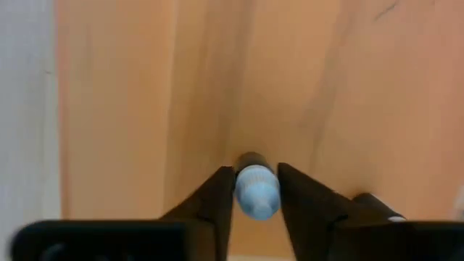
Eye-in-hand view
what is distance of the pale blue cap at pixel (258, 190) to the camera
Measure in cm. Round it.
Around 8 cm
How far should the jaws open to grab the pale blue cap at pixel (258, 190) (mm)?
Around 17 mm
